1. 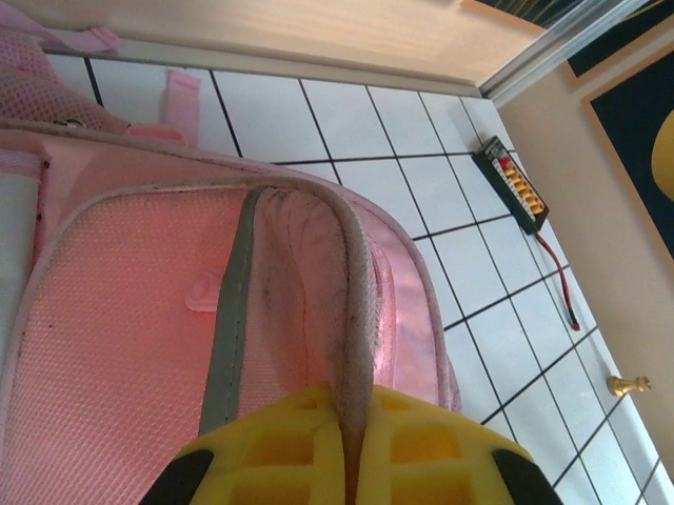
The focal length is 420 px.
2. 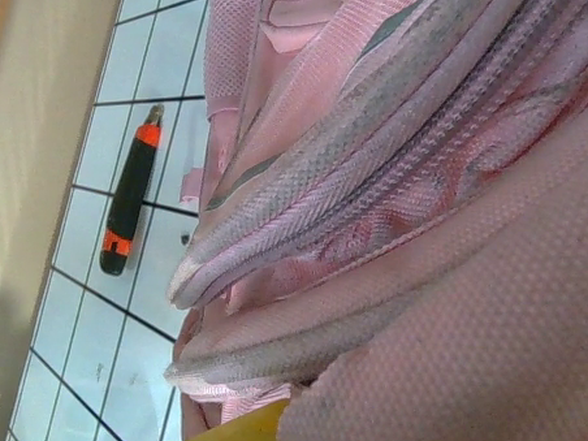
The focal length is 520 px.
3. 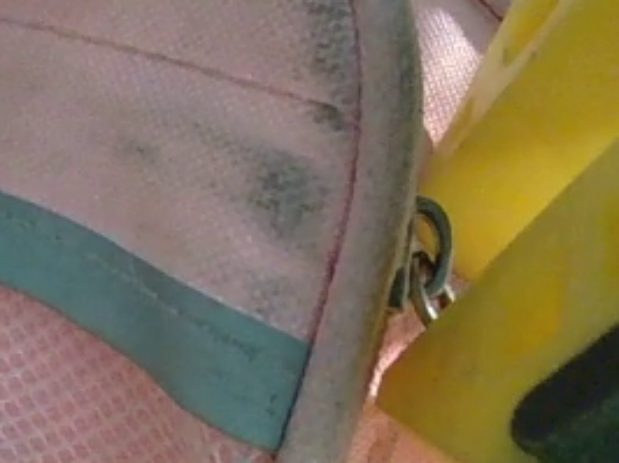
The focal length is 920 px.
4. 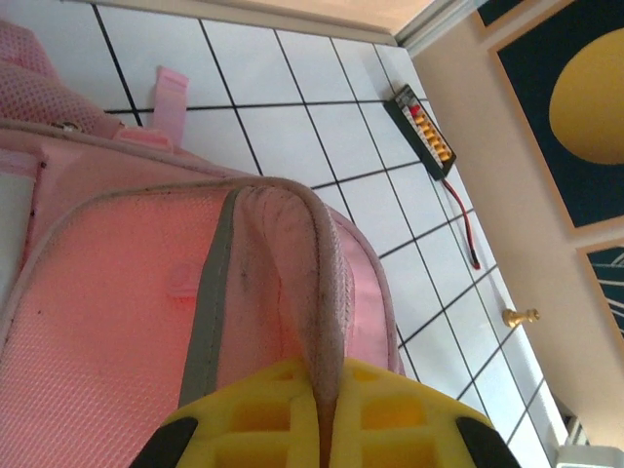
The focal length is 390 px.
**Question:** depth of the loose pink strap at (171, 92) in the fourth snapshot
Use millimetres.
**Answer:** around 344 mm

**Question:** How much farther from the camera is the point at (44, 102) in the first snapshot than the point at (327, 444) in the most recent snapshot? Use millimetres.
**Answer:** 188 mm

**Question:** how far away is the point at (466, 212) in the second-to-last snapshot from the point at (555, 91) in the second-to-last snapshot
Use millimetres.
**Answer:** around 19 mm

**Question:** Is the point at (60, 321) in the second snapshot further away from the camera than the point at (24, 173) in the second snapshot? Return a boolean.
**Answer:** false

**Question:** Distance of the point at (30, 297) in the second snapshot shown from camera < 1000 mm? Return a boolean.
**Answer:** true

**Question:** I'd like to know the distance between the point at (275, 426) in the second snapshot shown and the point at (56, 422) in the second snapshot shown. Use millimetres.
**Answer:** around 532 mm

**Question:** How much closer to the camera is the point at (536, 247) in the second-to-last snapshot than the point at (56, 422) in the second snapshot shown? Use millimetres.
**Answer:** 443 mm

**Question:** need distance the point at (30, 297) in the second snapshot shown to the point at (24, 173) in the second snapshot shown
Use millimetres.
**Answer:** around 165 mm

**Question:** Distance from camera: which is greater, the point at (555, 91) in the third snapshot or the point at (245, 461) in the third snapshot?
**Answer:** the point at (555, 91) in the third snapshot

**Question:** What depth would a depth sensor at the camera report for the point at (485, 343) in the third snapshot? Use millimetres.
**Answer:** around 76 mm

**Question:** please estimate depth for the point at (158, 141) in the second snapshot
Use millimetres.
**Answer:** around 486 mm

